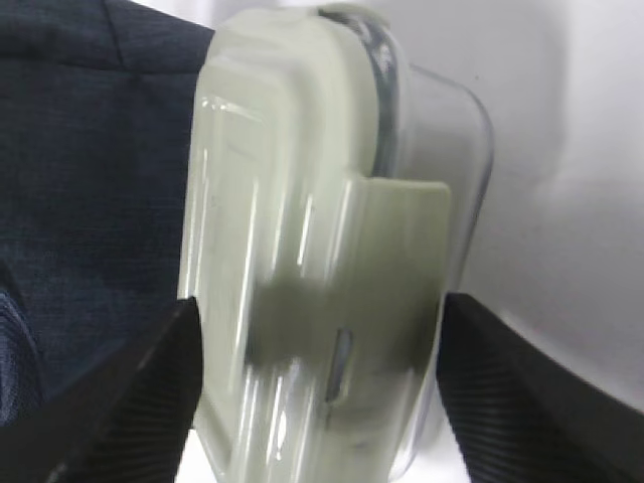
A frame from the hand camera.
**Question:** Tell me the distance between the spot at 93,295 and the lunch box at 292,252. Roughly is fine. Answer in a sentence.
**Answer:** I'd say 13 centimetres.

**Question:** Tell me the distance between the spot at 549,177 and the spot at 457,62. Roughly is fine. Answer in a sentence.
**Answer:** I'd say 5 centimetres.

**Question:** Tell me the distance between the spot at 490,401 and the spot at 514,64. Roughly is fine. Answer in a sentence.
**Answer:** I'd say 9 centimetres.

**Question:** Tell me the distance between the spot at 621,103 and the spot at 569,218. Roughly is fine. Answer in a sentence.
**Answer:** I'd say 3 centimetres.

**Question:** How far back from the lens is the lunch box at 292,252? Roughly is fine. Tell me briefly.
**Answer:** 11 centimetres, roughly.

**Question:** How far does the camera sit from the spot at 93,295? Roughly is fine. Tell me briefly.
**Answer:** Depth: 21 centimetres.

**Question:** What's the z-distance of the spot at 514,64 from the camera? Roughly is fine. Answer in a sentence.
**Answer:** I'd estimate 13 centimetres.

